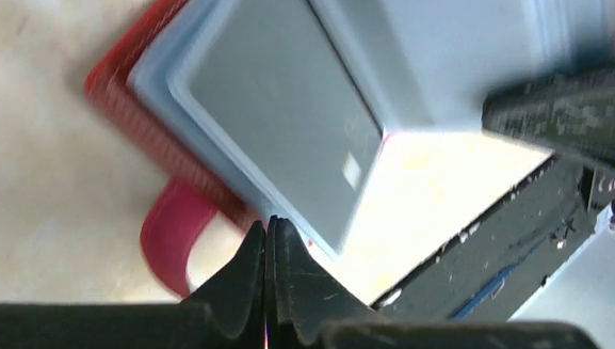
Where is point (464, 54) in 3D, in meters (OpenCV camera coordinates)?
(0.045, -0.035, 0.138)

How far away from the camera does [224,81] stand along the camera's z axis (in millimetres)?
113

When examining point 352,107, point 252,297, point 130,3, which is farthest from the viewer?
point 352,107

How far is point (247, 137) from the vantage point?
0.12 metres

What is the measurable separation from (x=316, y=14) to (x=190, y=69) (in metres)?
0.05

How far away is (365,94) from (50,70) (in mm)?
99

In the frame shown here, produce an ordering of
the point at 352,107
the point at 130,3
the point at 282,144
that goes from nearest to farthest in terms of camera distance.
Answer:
the point at 130,3 → the point at 282,144 → the point at 352,107

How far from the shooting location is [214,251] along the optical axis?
0.16 meters

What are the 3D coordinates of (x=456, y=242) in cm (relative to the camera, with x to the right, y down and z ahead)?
(8.4, 3.9, 26.9)

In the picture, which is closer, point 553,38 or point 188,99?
point 188,99

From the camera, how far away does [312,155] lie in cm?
14.5

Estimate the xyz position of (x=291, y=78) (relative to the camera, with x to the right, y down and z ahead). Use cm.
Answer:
(-0.5, -2.8, 13.2)

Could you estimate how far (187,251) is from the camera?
0.14 m

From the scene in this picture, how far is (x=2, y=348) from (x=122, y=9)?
100mm

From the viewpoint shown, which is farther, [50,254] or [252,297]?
[50,254]

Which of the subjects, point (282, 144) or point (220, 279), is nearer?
point (220, 279)

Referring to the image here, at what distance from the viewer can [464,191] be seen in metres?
0.25

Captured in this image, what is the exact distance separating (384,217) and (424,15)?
10.7 centimetres

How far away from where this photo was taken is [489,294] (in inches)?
12.31

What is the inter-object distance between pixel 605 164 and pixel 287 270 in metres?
0.11

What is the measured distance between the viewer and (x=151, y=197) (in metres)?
0.14

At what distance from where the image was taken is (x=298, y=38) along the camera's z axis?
5.23 inches

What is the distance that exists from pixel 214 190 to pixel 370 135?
0.07 metres
